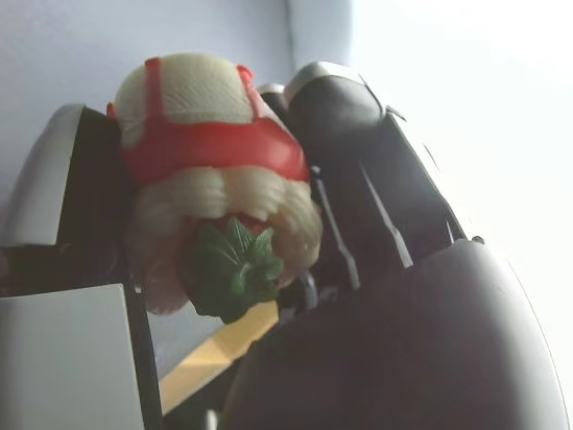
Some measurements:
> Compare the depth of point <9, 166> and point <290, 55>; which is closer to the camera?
point <9, 166>
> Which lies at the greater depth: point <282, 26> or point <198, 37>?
point <282, 26>
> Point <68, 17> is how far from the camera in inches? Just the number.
8.5
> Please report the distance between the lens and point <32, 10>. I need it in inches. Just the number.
7.9
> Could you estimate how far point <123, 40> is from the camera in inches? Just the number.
9.7
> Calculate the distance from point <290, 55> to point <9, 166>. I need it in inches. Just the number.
10.2
